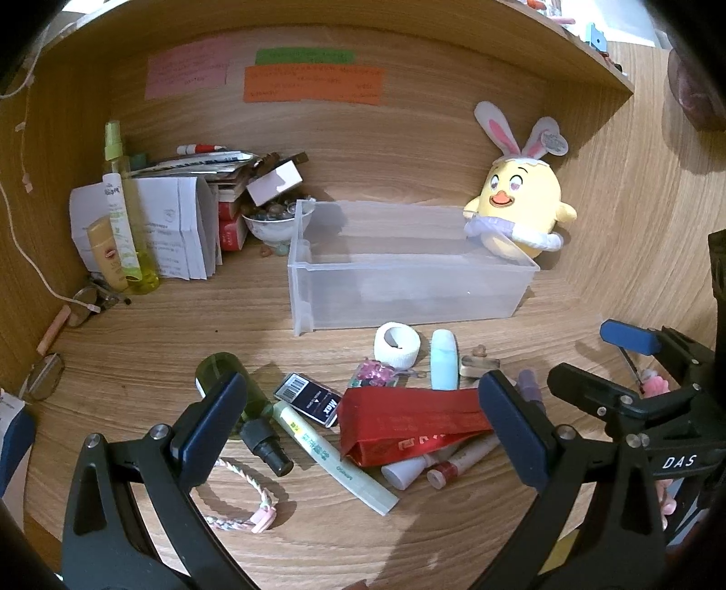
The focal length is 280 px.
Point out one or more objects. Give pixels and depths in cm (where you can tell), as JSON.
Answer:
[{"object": "white tape roll", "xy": [397, 345], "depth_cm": 24.0}, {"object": "yellow plush chick", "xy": [517, 213], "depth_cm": 35.6}, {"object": "bowl", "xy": [277, 223], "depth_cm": 34.1}, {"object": "tall yellow spray bottle", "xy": [125, 213]}, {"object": "red box", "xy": [409, 420], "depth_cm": 15.6}, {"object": "braided bracelet", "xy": [245, 499]}]

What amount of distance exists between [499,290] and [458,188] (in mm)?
274

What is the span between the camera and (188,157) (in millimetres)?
331

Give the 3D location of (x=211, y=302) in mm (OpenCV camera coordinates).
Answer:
(-170, 10, 281)

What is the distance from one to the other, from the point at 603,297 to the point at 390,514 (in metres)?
0.420

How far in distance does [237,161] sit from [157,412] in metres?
0.282

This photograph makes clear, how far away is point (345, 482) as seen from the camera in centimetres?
14.2

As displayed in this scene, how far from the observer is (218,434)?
7.5 centimetres

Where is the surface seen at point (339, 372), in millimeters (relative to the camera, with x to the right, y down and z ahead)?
(-20, 66, 228)

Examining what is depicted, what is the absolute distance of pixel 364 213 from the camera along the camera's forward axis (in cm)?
35.5

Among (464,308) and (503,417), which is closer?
(503,417)

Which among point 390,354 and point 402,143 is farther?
point 402,143

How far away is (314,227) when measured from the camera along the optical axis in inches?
14.04

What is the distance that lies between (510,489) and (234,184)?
42.0 cm

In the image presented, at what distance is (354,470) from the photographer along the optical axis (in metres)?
0.145

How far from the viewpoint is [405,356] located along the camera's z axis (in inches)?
8.75

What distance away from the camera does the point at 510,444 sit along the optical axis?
7.2 cm

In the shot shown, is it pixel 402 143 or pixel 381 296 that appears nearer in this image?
pixel 381 296
